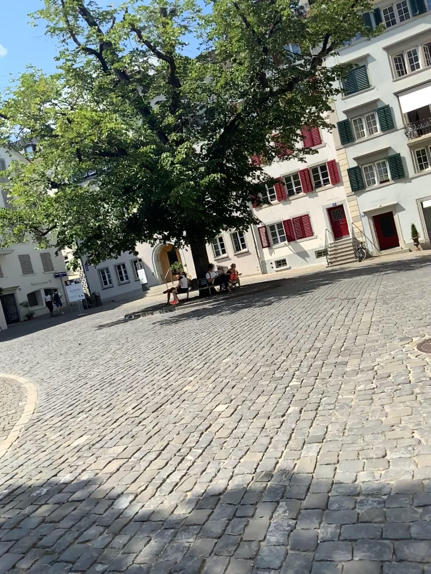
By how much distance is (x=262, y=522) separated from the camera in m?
2.50

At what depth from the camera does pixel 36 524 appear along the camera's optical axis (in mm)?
3006

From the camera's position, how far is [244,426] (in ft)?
12.7

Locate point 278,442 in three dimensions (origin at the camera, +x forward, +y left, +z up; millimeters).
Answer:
(3443, -445, -1122)

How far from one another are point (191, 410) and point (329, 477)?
6.67 feet

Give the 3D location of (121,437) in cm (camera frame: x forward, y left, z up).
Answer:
(428, 85, -136)

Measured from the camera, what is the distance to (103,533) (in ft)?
9.06

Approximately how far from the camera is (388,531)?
2.19 m

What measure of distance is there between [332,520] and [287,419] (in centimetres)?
145

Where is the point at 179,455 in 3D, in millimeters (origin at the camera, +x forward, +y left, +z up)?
(3613, 276, -1279)

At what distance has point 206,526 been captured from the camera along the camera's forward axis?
2.59 meters

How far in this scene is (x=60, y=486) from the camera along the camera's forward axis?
3453mm

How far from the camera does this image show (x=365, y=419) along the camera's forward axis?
349cm

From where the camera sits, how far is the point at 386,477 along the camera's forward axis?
8.71ft
